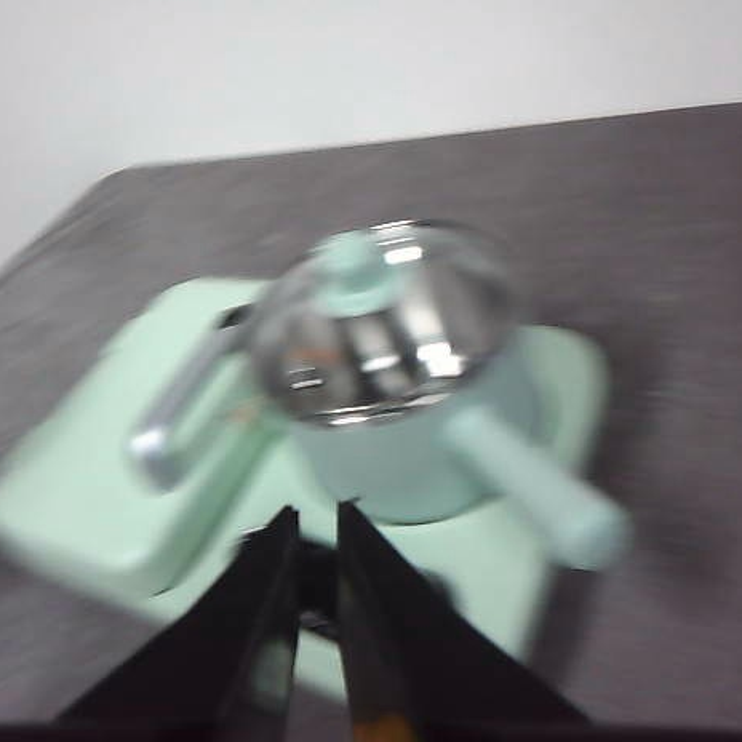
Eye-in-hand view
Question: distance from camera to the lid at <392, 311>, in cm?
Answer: 36.8 centimeters from the camera.

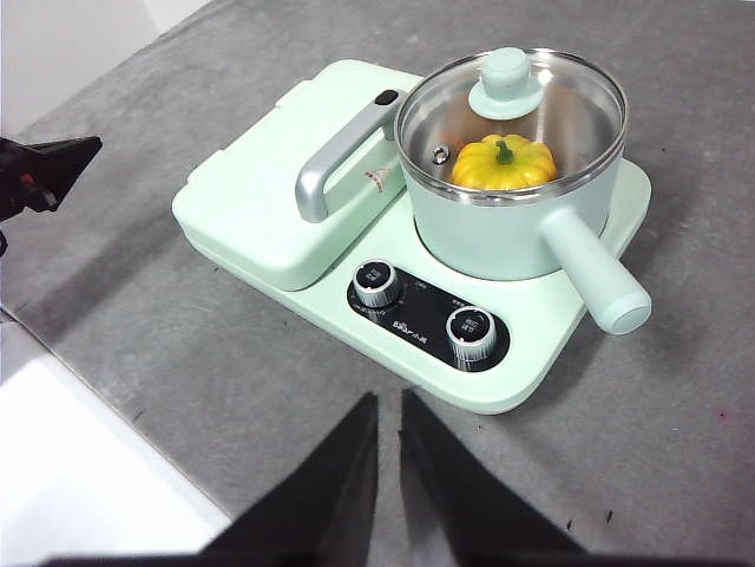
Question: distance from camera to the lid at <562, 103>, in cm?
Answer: 37.8 centimeters from the camera.

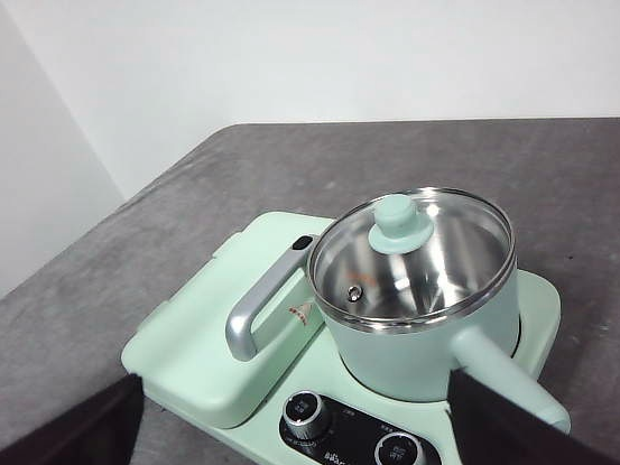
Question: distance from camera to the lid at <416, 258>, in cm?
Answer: 36.6 centimeters from the camera.

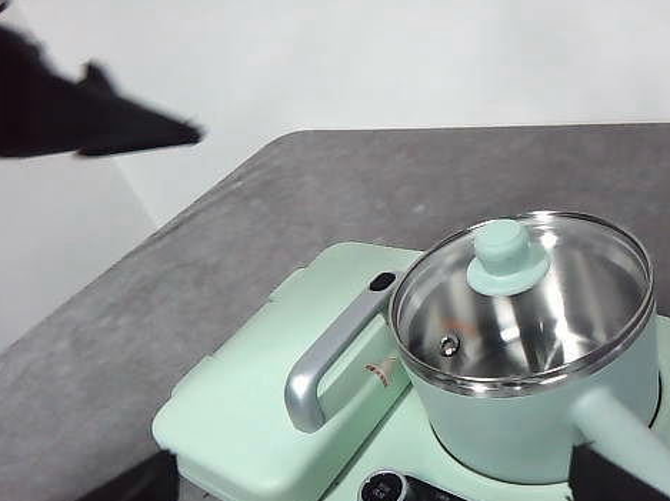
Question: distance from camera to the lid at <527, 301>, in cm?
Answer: 36.6 centimeters from the camera.

